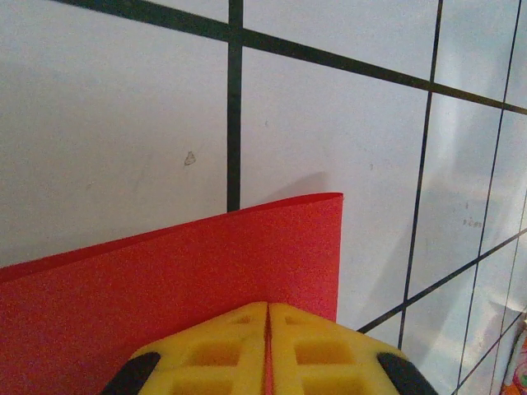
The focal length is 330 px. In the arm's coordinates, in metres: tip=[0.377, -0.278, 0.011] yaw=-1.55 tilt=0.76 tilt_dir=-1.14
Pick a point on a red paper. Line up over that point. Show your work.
Red paper: pixel (79, 309)
Spot straight below the gripper: (263, 315)
Gap right in the picture ≈ -0.047 m
Gap up in the picture ≈ 0.020 m
Picture right, in the arm's axes = (cos(yaw), sin(yaw)) = (cos(-1.55), sin(-1.55)) = (0.021, -1.000)
Picture up, in the arm's axes = (-sin(yaw), cos(yaw)) = (1.000, 0.021)
Move = gap right × picture right + gap up × picture up = -0.047 × (0.021, -1.000) + 0.020 × (1.000, 0.021) = (0.019, 0.047) m
Target = tip + move = (0.377, -0.278) + (0.019, 0.047) = (0.396, -0.231) m
Distance to move = √(0.019² + 0.047²) = 0.051 m
Lined up before moving (within 0.02 m)? 0.051 ≥ 0.02, so no
